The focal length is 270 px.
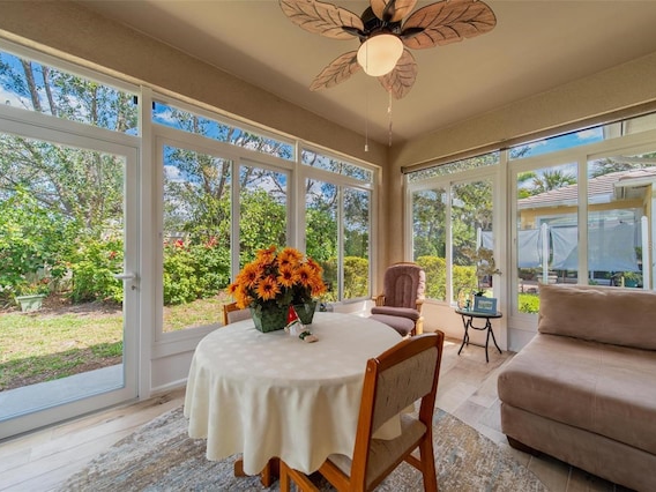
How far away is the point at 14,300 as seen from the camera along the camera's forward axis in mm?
1685

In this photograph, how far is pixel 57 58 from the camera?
179 centimetres

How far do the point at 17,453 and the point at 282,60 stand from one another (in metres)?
3.31

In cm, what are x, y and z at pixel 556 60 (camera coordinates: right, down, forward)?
(198, -161, 243)

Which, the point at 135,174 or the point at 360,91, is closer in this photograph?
the point at 135,174

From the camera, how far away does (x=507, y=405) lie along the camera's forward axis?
171 centimetres

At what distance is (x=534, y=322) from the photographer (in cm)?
309

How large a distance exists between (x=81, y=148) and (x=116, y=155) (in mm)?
203

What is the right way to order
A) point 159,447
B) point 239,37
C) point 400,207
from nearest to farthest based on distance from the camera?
point 159,447 < point 239,37 < point 400,207

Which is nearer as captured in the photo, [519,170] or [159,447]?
[159,447]

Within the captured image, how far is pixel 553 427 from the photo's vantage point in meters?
1.55

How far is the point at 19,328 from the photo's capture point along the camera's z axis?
1705 millimetres

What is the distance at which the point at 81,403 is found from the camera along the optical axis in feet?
6.15

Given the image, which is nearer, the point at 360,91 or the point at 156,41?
the point at 156,41

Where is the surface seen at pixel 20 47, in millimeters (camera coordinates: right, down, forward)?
(-1985, -1274, 1664)

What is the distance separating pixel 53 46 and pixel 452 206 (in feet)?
13.6

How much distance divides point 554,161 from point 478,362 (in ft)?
7.58

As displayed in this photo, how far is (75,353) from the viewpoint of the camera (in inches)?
75.8

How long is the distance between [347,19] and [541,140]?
275cm

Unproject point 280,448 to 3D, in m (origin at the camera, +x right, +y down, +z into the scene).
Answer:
(-0.17, 0.71, 0.94)

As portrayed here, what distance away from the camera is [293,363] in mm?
1069

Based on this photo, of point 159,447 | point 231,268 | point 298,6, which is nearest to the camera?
point 298,6

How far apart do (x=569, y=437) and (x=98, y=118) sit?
144 inches
